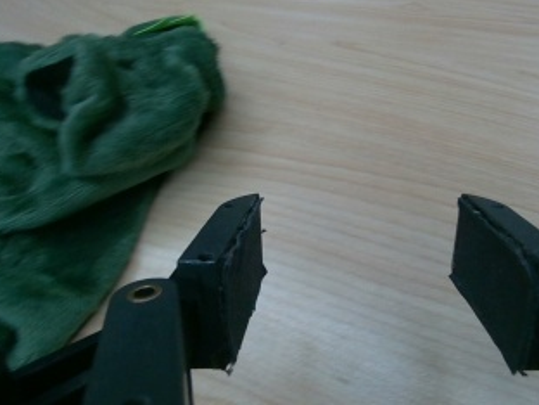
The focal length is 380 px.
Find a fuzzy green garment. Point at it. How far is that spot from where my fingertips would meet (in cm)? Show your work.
Where the fingertips would meet: at (355, 218), depth ≈ 11.2 cm
Fuzzy green garment: at (83, 108), depth ≈ 15.0 cm
Forward = object depth - fingertip depth = 15.0 - 11.2 = 3.8 cm
Right of the fingertips ≈ -10.6 cm
Down from the fingertips ≈ -4.2 cm
Total distance = sqrt(forward^2 + right^2 + down^2) = sqrt(3.8^2 + (-10.6)^2 + (-4.2)^2) = 12.0 cm
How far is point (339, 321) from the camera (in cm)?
14.0
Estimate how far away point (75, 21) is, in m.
0.296
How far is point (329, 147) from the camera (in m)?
0.193
